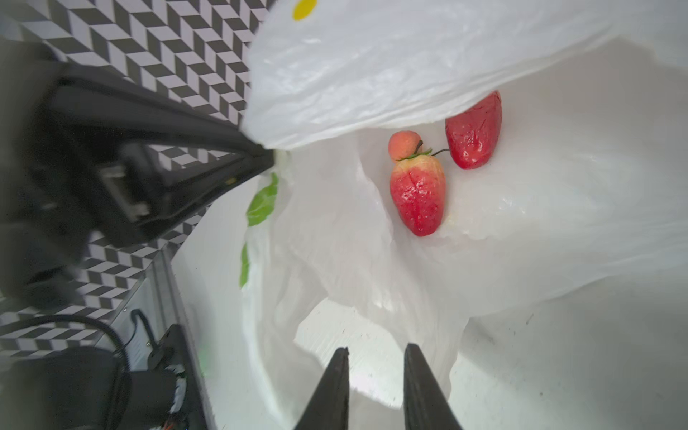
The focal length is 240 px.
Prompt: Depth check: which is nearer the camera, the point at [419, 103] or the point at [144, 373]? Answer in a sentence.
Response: Weighing the point at [419, 103] against the point at [144, 373] for camera distance, the nearer is the point at [419, 103].

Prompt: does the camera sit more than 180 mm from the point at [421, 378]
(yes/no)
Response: No.

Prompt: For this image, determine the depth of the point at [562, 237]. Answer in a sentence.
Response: The point at [562, 237] sits 183 mm from the camera.

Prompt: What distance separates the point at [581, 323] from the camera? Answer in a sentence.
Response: In this image, the depth of the point at [581, 323] is roughly 162 mm.

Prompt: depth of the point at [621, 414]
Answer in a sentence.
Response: Measured from the camera, the point at [621, 414] is 140 mm away.

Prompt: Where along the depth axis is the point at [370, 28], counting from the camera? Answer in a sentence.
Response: The point at [370, 28] appears at a camera distance of 75 mm.

